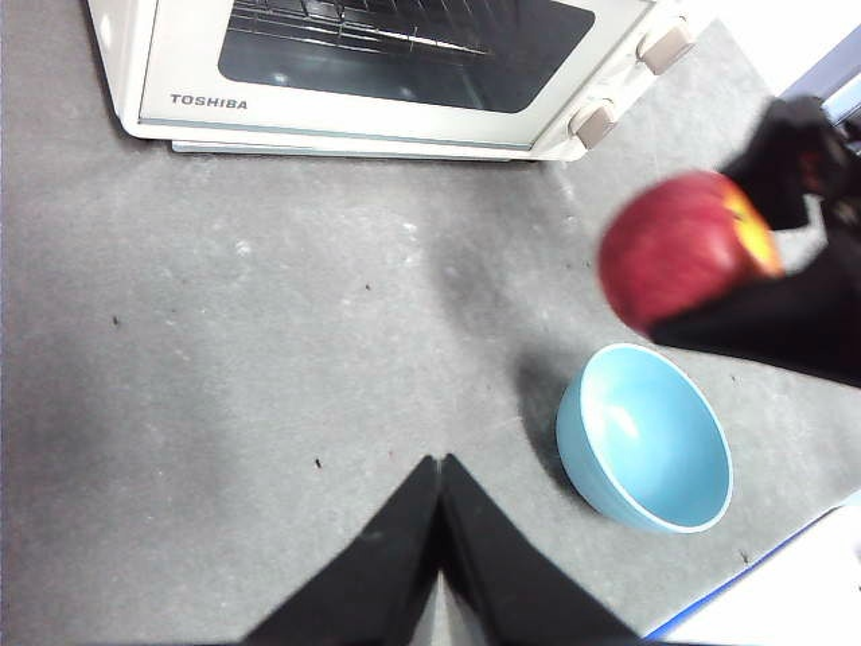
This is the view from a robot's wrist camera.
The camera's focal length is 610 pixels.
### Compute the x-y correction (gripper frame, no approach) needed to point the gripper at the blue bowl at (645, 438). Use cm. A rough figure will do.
right by 14cm; down by 16cm

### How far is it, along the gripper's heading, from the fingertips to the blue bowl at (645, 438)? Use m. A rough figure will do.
about 0.27m

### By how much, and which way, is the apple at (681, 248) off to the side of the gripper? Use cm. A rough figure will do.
right by 10cm

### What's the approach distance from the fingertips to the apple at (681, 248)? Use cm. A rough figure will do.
about 15cm

